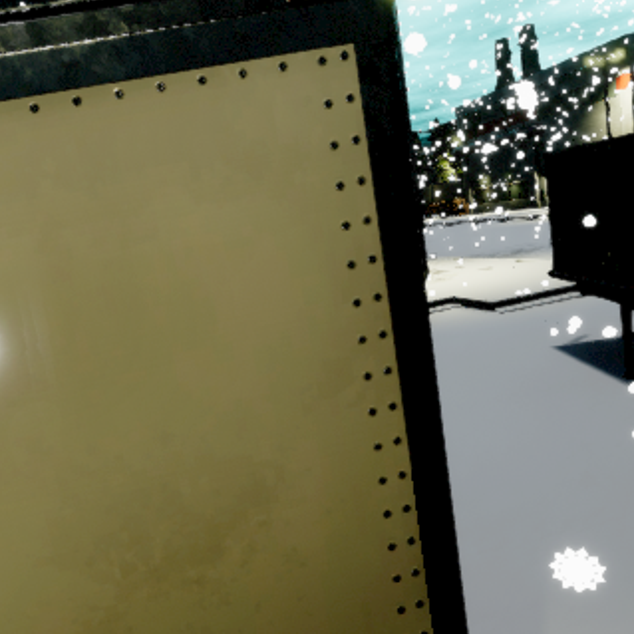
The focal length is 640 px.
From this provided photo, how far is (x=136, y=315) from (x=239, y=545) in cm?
82

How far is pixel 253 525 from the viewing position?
203 centimetres

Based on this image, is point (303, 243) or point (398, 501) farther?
point (398, 501)

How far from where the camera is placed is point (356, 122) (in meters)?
1.99

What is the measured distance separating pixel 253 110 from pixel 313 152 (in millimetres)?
215

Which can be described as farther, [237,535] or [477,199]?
[477,199]

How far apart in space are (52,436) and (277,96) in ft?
3.98

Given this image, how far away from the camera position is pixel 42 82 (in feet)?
5.57

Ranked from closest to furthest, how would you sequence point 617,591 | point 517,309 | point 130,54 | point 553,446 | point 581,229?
point 130,54 < point 617,591 < point 553,446 < point 581,229 < point 517,309

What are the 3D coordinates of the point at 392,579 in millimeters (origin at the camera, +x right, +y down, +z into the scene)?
(245, 900, 2195)

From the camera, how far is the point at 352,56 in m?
1.97

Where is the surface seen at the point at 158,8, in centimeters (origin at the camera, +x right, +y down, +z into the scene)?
(-46, -88, 182)

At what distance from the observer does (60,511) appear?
1837 mm

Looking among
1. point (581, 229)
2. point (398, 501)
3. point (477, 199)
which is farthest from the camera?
point (477, 199)

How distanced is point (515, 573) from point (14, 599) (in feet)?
16.3

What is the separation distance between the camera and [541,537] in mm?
6348

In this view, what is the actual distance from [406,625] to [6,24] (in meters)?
2.28

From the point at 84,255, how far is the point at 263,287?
0.54 metres

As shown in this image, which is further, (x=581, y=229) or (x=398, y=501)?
(x=581, y=229)

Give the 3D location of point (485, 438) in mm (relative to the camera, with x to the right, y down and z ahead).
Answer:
(2201, 1664, 9018)

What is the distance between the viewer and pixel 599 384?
10664 millimetres

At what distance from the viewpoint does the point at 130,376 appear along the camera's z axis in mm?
1861

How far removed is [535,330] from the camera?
14.9m
